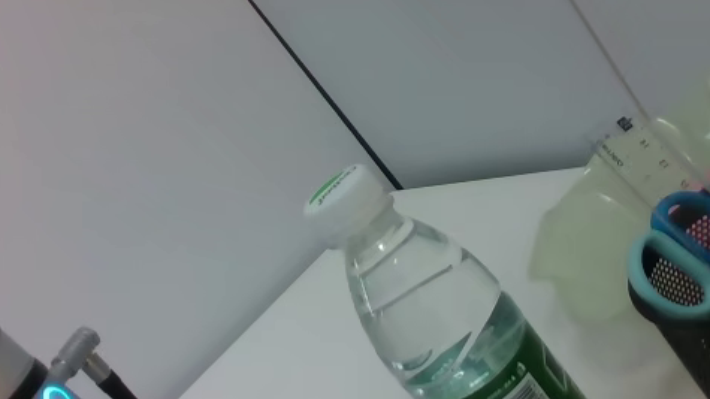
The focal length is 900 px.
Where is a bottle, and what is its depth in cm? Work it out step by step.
Location: (444, 328)
Edges: (406, 388), (513, 302)
Size in the image = √((513 - 406)² + (388 - 302)²) = 137 px
Actual size ≈ 5.7 cm
Distance from the camera = focal length × actual size / size in the image = 900 × 5.7 / 137 = 37.4 cm
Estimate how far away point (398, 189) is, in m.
0.979
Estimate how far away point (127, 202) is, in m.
0.842
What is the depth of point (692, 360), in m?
0.294
